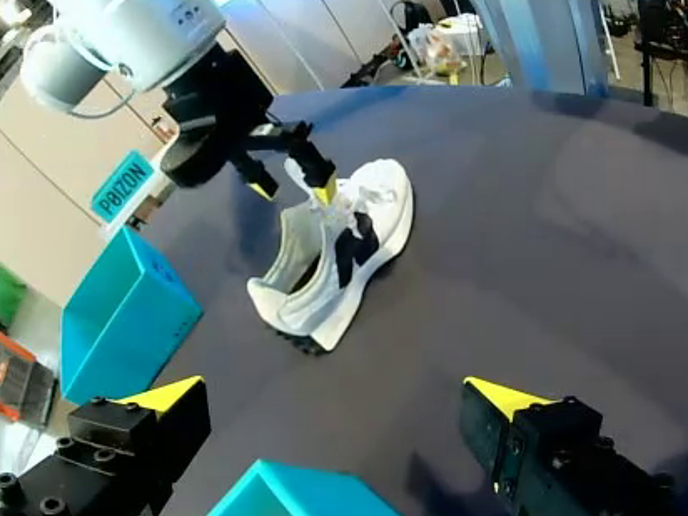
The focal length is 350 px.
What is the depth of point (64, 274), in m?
2.153
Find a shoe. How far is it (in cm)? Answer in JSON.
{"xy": [336, 242], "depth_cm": 40.1}
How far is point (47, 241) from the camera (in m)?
1.986
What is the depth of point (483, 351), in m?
0.325
